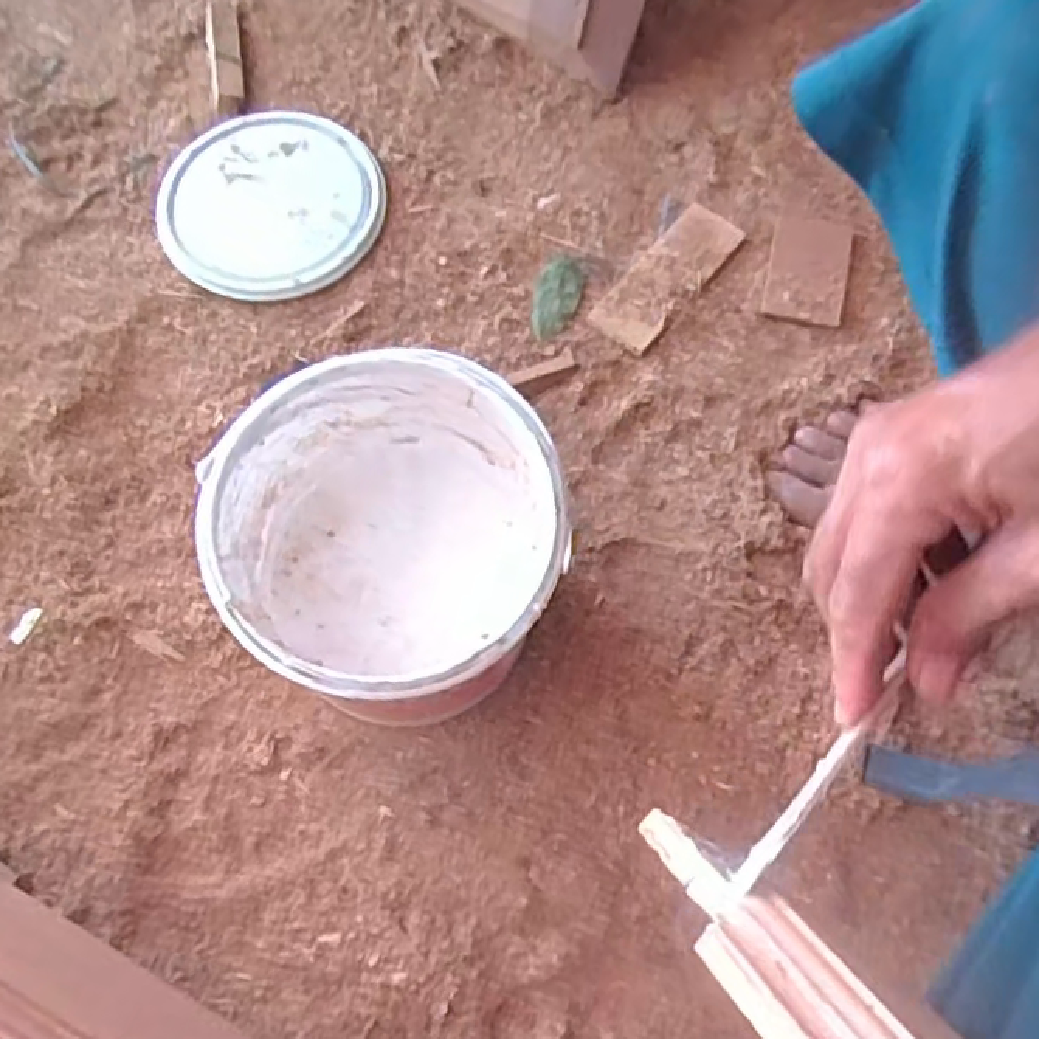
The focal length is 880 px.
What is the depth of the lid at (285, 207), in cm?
70.5
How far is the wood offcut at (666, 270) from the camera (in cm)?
68.9
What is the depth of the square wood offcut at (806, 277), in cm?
68.8
